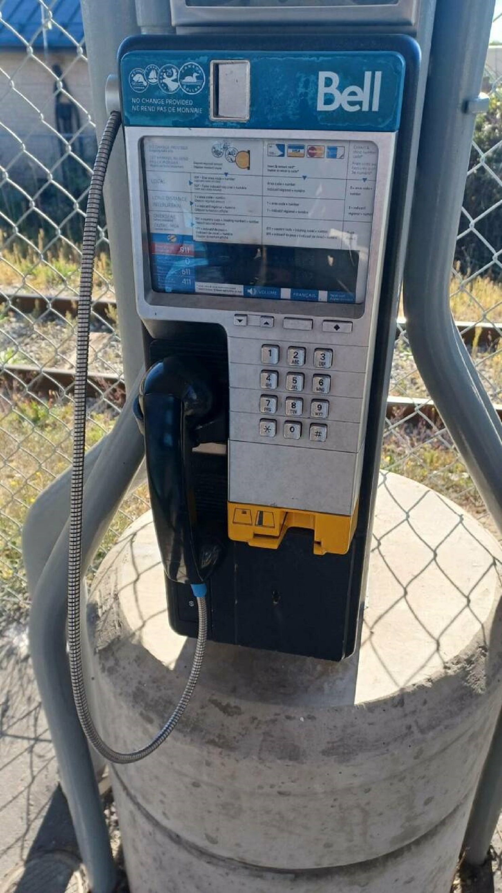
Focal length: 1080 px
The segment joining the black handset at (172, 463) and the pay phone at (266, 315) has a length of 0.153 m.
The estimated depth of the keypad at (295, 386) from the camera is 0.900 m.
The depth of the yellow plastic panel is 0.988 m.
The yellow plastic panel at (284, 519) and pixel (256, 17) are 0.427 m apart.
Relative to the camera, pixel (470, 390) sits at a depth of 1.034 m.
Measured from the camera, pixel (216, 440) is 0.964 m away.
